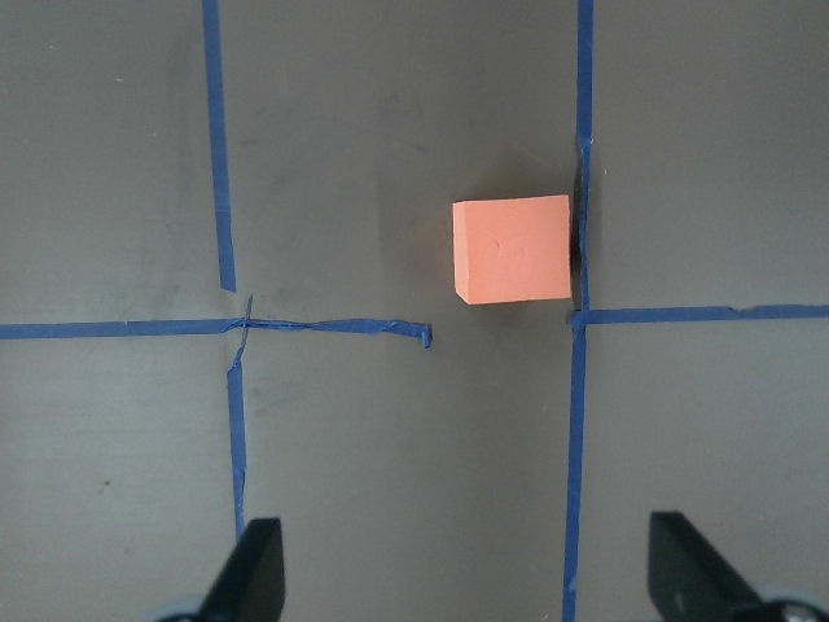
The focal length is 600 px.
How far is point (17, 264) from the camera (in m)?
0.390
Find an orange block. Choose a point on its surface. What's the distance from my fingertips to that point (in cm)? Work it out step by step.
Where the fingertips would meet: pixel (461, 529), depth ≈ 16.0 cm
Orange block: pixel (511, 240), depth ≈ 34.1 cm
Forward = object depth − fingertip depth = 34.1 − 16.0 = 18.1 cm
Right of the fingertips ≈ 4.2 cm
Down from the fingertips ≈ -9.9 cm
Straight-line distance = √(forward² + right² + down²) = √(18.1² + 4.2² + (-9.9)²) = 21.1 cm
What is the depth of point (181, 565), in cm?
42.8
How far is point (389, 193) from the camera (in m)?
0.393
